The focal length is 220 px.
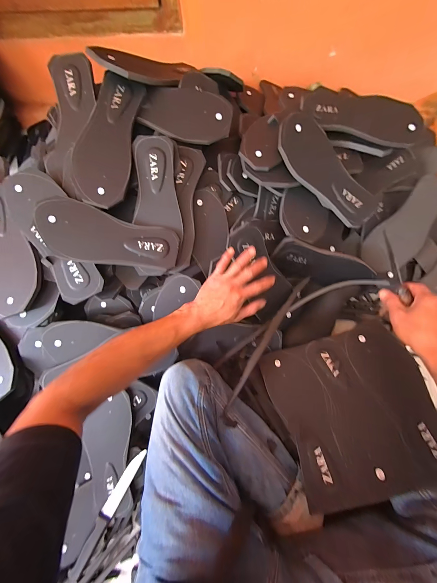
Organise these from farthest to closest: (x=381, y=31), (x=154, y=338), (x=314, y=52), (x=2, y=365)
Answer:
(x=314, y=52)
(x=381, y=31)
(x=2, y=365)
(x=154, y=338)

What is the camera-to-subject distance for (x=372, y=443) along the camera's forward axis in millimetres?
371

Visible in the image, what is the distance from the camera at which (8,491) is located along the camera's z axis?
19.4cm

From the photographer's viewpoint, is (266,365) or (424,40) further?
(424,40)

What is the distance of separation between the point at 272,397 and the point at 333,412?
10.9 centimetres

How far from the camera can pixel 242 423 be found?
427 millimetres

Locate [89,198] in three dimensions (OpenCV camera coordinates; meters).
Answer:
(-0.231, -0.166, 0.401)

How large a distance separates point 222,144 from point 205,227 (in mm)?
193

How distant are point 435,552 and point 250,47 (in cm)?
108.1

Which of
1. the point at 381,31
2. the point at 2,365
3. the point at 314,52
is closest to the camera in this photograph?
the point at 2,365

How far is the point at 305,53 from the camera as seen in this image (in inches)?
24.08

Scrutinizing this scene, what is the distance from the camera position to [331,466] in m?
0.368

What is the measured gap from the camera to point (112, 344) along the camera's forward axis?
1.062 feet

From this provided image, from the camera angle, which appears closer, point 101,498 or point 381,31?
point 101,498

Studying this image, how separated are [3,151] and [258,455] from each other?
109.9 cm

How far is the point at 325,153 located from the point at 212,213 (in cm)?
25.3

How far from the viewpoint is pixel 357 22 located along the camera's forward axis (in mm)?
547

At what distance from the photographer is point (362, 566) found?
0.320m

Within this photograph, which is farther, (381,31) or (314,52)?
(314,52)

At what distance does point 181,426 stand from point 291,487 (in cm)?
23.6

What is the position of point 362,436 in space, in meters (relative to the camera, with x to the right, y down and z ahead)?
(0.244, 0.246, 0.379)

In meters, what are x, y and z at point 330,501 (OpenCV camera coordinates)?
(0.175, 0.328, 0.348)

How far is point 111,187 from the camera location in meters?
0.412
